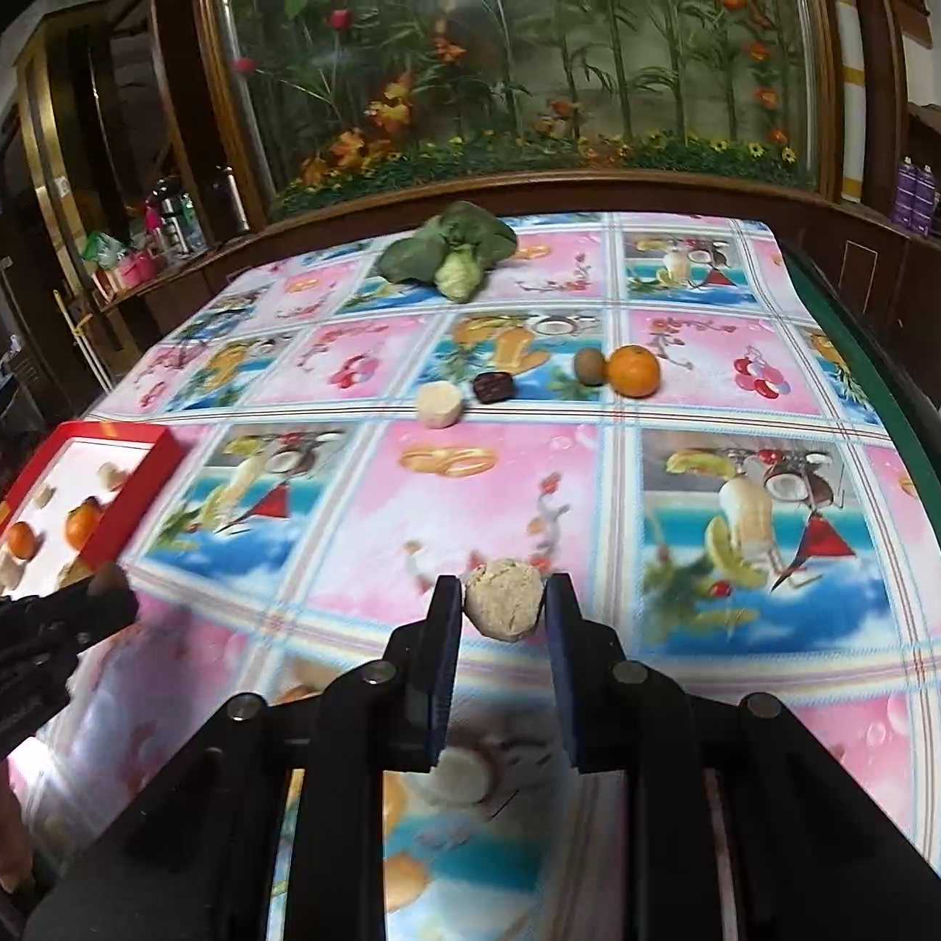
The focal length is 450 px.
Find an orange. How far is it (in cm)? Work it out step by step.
Position in the image: (635, 373)
Edge pixels: (633, 344), (633, 397)
Apparent size = 397 - 344 = 53 px
True size ~ 3.0 cm
Depth = focal length * true size / apparent size = 450 * 3.0 / 53 = 25.5 cm
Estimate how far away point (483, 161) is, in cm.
101.4
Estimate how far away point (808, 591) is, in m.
0.149
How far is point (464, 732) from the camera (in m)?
0.137
